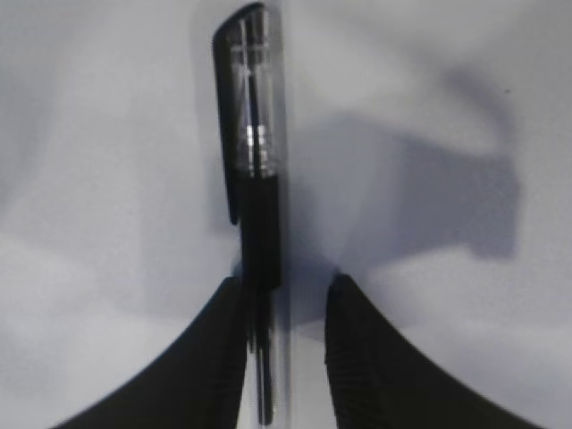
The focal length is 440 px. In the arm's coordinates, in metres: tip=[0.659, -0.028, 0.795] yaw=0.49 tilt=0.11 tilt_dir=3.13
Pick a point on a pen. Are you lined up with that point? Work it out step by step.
Pen: pixel (260, 206)
Spot straight below the gripper: (283, 289)
Offset right in the picture ≈ -0.005 m
Offset up in the picture ≈ 0.027 m
Picture right, in the arm's axes = (cos(yaw), sin(yaw)) = (cos(0.49), sin(0.49)) = (0.882, 0.471)
Picture up, in the arm's axes = (-sin(yaw), cos(yaw)) = (-0.471, 0.882)
Move = offset right · picture right + offset up · picture up = -0.005 · (0.882, 0.471) + 0.027 · (-0.471, 0.882) = (-0.017, 0.021) m
New position = tip + move = (0.659, -0.028) + (-0.017, 0.021) = (0.642, -0.007) m
Distance to move = √((-0.017)² + 0.021²) = 0.027 m
Lined up (within 0.02 m)? 0.027 ≥ 0.02, so no
